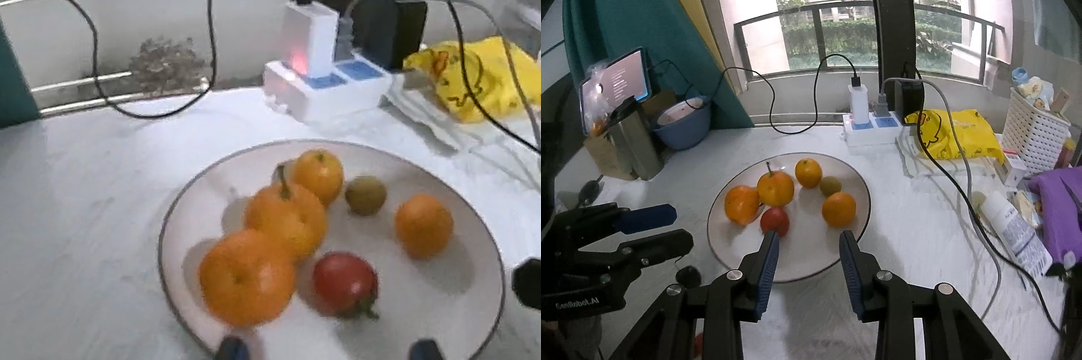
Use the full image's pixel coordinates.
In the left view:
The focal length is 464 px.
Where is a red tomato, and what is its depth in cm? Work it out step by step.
Pixel: (345, 284)
Opposite edges: (313, 284), (378, 285)
Apparent size = sqrt((378 - 313)**2 + (285 - 284)**2) = 65 px
Physical size ~ 3.1 cm
Distance from the camera = focal length * physical size / apparent size = 464 * 3.1 / 65 = 22.1 cm
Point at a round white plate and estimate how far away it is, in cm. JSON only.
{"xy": [472, 241], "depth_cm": 25.5}
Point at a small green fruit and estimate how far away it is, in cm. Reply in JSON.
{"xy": [366, 193], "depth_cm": 27.4}
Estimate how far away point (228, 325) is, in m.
0.204
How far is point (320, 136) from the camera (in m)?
0.354
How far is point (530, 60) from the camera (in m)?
0.388
